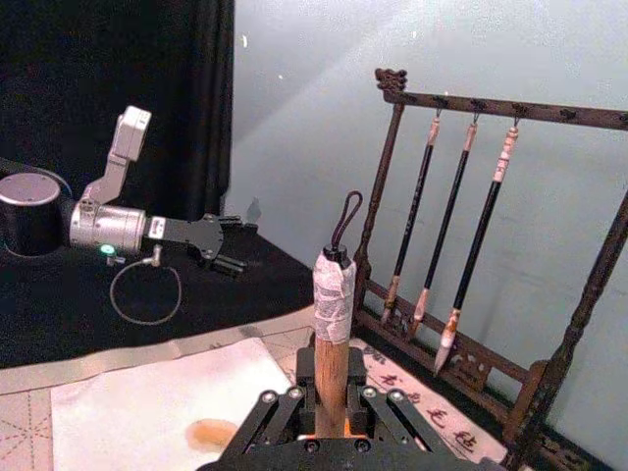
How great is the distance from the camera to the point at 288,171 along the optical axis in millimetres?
863

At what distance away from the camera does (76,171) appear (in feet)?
3.057

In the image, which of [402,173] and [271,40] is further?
[271,40]

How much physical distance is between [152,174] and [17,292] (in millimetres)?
537

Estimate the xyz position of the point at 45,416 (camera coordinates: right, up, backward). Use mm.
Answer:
(-248, -168, -356)

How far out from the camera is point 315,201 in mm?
793

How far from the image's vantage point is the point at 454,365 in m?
0.420

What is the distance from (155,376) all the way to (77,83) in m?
0.775

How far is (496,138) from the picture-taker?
49.5 centimetres

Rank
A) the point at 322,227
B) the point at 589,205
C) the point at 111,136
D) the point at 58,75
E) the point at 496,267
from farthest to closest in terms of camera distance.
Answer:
the point at 111,136, the point at 58,75, the point at 322,227, the point at 496,267, the point at 589,205

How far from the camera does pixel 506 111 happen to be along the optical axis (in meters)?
0.359

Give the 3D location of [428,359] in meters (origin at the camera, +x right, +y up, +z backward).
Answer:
(0.132, -0.141, -0.437)

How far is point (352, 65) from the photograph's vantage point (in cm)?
68.7

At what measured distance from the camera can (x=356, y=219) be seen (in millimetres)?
700

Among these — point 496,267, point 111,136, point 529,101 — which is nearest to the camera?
point 529,101

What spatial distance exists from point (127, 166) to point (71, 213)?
0.321 feet

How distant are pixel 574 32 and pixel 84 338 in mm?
669

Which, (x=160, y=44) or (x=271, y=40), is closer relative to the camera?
(x=271, y=40)

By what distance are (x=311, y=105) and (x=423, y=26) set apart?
27.7cm

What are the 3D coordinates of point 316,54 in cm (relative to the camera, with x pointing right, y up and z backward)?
(0.9, 36.0, -76.2)

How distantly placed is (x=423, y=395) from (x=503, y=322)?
0.477 feet

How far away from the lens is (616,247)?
0.303 m

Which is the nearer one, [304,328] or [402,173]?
[304,328]
